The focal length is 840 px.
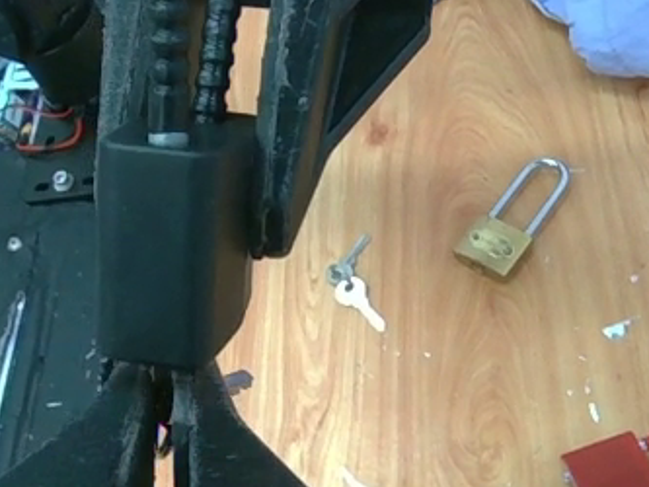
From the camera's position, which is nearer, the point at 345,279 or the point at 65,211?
the point at 345,279

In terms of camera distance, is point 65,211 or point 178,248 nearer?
point 178,248

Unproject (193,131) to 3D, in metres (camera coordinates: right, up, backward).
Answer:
(-0.018, 0.015, -0.111)

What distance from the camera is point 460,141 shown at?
0.486m

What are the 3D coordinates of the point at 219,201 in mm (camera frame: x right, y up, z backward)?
(-14, 5, -107)

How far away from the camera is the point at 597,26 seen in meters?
0.461

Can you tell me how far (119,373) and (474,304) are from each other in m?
0.326

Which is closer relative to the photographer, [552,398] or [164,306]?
[164,306]

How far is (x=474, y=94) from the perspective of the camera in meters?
0.501

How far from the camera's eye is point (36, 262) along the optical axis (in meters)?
0.511

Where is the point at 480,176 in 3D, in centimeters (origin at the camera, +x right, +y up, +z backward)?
(8.2, 3.6, -47.0)

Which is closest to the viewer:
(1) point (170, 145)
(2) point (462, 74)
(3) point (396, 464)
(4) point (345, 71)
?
(1) point (170, 145)

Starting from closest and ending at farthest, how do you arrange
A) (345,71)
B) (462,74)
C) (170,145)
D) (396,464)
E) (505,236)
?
(170,145) < (345,71) < (396,464) < (505,236) < (462,74)

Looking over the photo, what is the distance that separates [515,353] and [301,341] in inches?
4.19

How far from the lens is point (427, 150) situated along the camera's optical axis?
1.602 feet

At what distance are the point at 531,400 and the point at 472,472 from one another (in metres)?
0.043

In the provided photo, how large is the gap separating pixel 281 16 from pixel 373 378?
1.046ft

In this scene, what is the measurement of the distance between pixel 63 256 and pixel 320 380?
18.9cm

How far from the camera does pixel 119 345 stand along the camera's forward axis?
113mm

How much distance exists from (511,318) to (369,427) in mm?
88

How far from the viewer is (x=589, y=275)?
1.401ft

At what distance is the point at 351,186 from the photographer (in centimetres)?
48.7

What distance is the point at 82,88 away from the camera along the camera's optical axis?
0.542 metres
